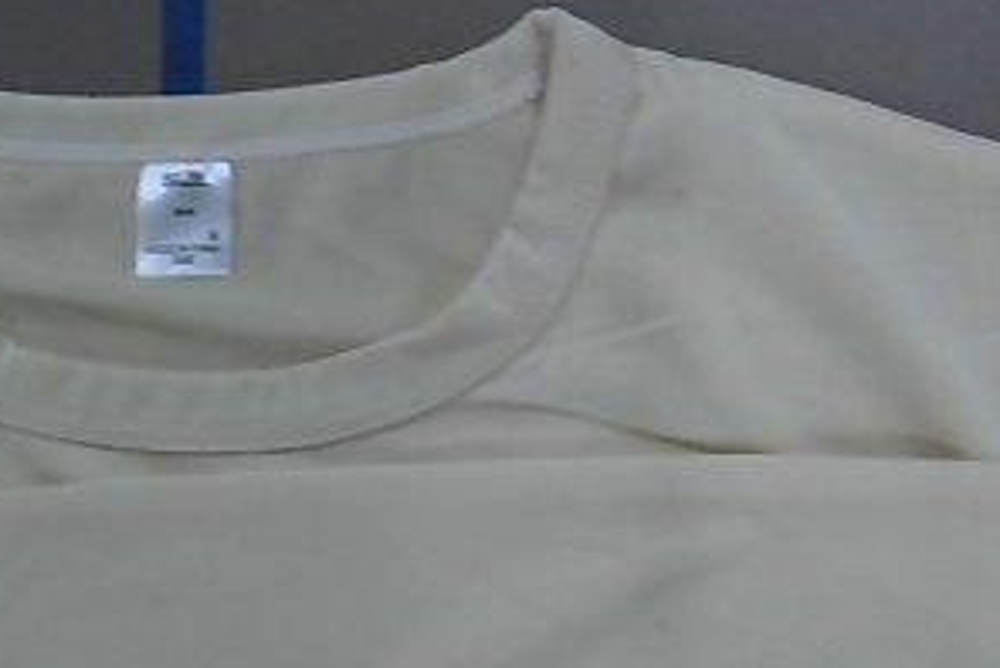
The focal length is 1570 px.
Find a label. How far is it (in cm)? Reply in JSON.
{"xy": [184, 201], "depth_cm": 34.7}
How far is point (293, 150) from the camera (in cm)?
34.7
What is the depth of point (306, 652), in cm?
32.4
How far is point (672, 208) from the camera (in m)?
0.334
